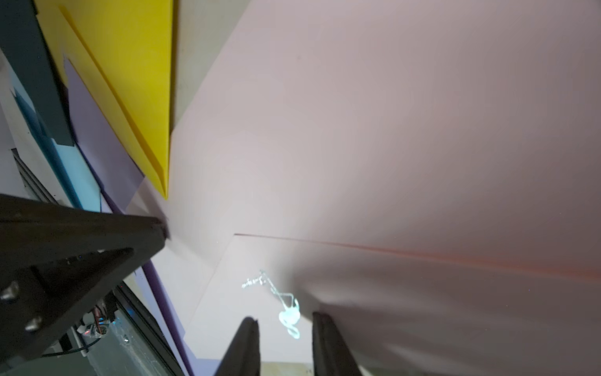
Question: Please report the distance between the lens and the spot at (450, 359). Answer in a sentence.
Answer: From the lens, the spot at (450, 359) is about 7.6 cm away.

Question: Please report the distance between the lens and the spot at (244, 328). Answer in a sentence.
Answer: From the lens, the spot at (244, 328) is about 8.6 cm away.

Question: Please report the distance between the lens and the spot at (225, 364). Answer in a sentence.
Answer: From the lens, the spot at (225, 364) is about 7.2 cm away.

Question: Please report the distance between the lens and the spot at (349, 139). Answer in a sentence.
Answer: From the lens, the spot at (349, 139) is about 7.2 cm away.

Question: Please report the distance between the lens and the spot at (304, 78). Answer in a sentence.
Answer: From the lens, the spot at (304, 78) is about 7.3 cm away.

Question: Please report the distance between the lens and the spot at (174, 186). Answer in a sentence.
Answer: From the lens, the spot at (174, 186) is about 13.6 cm away.

